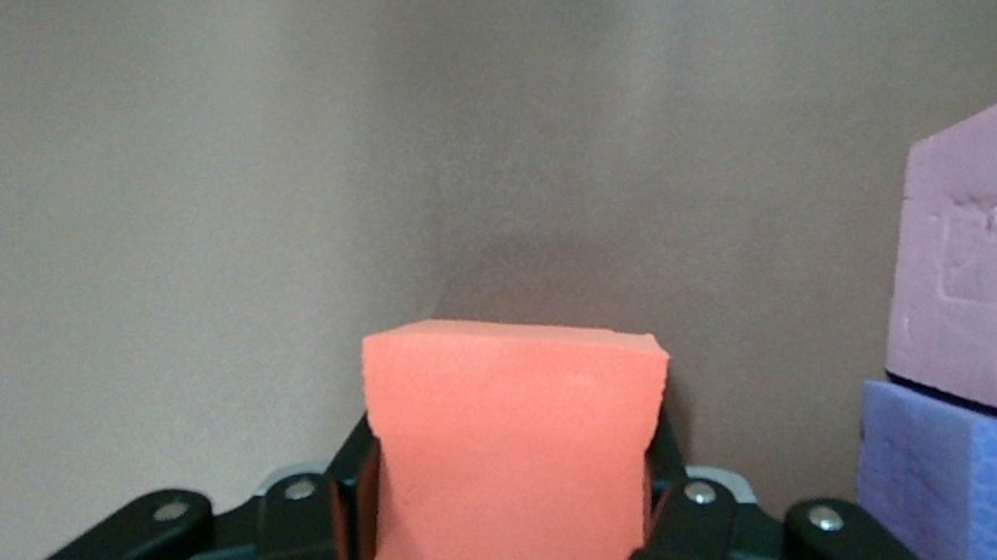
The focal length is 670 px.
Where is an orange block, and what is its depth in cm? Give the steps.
Pixel: (514, 432)
Opposite edges: (382, 461), (643, 479)
Size in pixels = √((643 − 382)² + (479 − 461)²) = 262 px
True size ≈ 5.0 cm
Depth = focal length × true size / size in pixels = 670 × 5.0 / 262 = 12.8 cm
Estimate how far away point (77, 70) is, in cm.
20.4
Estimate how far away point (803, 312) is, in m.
0.185
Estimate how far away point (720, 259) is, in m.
0.188
